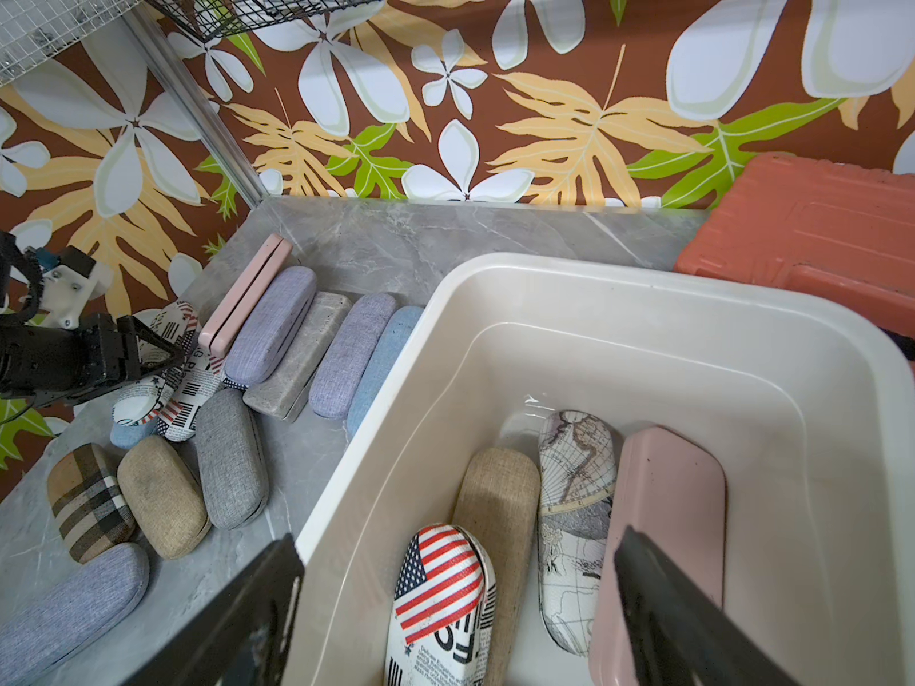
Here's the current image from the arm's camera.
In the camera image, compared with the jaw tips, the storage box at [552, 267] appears higher.
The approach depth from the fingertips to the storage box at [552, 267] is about 17.4 centimeters.
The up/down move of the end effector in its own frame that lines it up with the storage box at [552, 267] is 1.9 centimeters up.
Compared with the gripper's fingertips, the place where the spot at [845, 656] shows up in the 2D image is lower.
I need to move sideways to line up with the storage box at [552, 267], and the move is 6.5 centimeters right.
